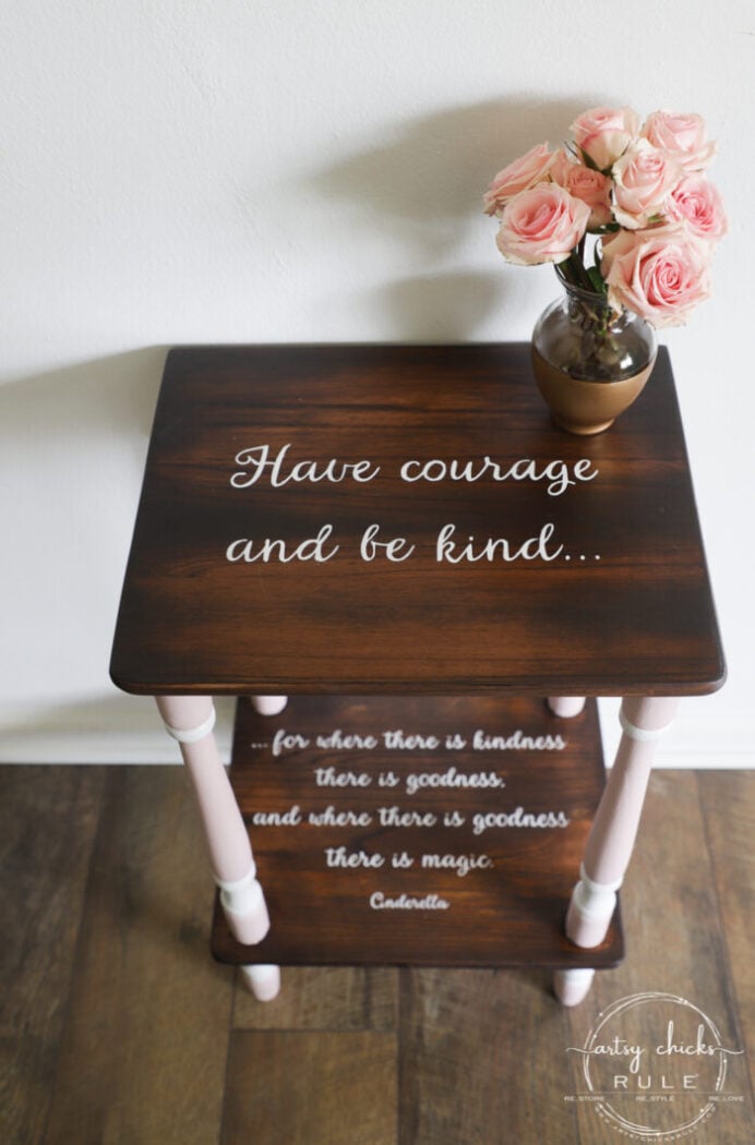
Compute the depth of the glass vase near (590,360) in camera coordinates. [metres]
1.336 metres
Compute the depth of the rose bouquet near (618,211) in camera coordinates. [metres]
1.237 metres
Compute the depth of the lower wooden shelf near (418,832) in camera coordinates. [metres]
1.662 metres
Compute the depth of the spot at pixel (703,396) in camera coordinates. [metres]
1.515 metres
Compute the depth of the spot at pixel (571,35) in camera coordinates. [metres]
1.269 metres
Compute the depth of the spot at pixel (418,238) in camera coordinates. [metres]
1.394 metres
